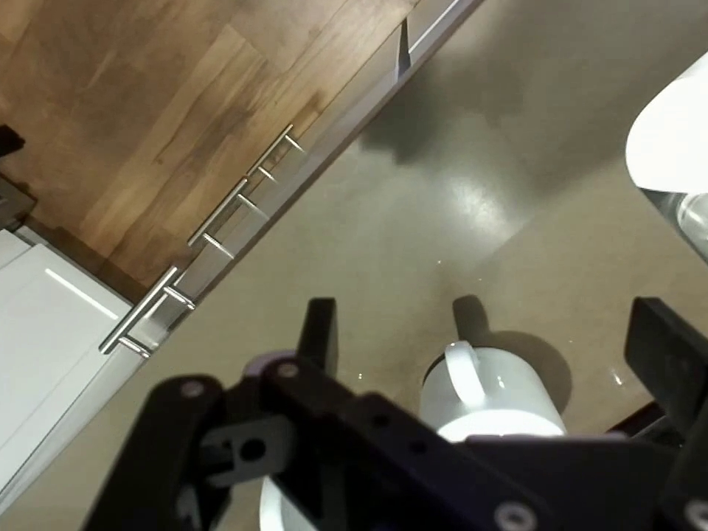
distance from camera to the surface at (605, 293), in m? Close to 0.312 m.
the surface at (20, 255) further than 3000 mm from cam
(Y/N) N
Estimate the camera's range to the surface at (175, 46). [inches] Roughly 45.9 in from the viewpoint.
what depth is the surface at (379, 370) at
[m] Maybe 0.352 m.
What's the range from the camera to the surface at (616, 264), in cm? I'd estimate 30.3 cm.
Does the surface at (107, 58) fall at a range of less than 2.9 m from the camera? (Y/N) Y
